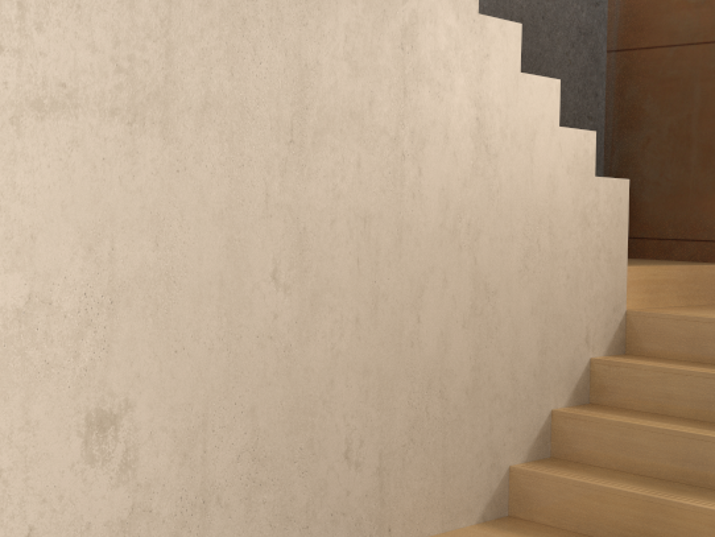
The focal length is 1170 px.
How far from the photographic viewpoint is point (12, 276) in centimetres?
290

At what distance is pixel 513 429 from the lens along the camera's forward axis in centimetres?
432

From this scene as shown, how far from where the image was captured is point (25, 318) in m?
2.93

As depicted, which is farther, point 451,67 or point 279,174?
point 451,67

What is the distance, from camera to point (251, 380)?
3438 millimetres

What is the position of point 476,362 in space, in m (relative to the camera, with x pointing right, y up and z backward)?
(0.42, -0.33, -4.15)

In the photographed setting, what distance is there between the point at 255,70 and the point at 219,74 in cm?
13

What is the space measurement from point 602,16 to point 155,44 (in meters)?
3.45

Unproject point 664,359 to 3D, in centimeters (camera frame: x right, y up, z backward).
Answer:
(122, -36, -465)

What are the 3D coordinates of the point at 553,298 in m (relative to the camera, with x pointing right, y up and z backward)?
(0.75, -0.12, -4.45)

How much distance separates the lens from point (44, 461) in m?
2.99

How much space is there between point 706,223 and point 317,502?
2.84 m

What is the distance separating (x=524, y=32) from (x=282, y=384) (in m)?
2.69

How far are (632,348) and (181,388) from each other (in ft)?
7.27

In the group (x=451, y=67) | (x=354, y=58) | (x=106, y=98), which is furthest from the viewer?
(x=451, y=67)

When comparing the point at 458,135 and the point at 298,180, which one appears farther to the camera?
the point at 458,135

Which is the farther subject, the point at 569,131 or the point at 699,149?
the point at 699,149

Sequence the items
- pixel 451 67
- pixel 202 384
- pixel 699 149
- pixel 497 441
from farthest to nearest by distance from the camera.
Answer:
pixel 699 149, pixel 497 441, pixel 451 67, pixel 202 384

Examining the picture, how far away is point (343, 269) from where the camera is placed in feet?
12.0

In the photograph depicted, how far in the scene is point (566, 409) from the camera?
4.48 m

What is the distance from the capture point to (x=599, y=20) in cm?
596

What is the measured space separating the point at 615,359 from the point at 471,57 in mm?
1377

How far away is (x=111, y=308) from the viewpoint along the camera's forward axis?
3.10 meters
